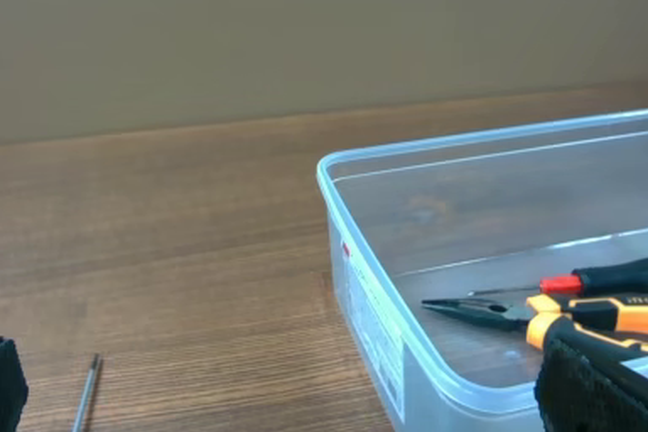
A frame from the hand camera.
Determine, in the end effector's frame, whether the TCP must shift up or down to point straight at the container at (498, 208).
Shift down.
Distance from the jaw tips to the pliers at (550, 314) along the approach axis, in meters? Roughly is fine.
Close to 0.17 meters.
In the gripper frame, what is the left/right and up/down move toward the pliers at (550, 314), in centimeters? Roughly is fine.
Move the gripper 15 centimeters to the right and 14 centimeters down.
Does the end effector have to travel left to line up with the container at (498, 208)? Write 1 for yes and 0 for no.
0
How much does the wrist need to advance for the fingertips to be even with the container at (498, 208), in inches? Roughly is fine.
Approx. 10 inches.
